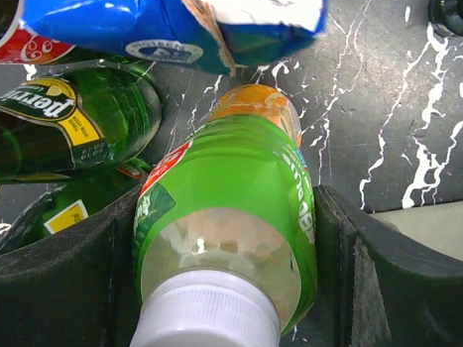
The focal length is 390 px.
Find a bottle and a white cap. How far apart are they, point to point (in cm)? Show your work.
Bottle: at (224, 255), depth: about 9.3 cm
White cap: at (207, 324), depth: about 7.5 cm
Offset across the image: about 0.9 cm
Depth offset = 9.3 - 7.5 = 1.8 cm
Total distance = sqrt(offset across the image^2 + depth offset^2) = sqrt(0.9^2 + 1.8^2) = 2.0 cm
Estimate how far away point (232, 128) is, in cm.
13.3
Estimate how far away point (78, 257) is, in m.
0.080
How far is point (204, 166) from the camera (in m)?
0.108
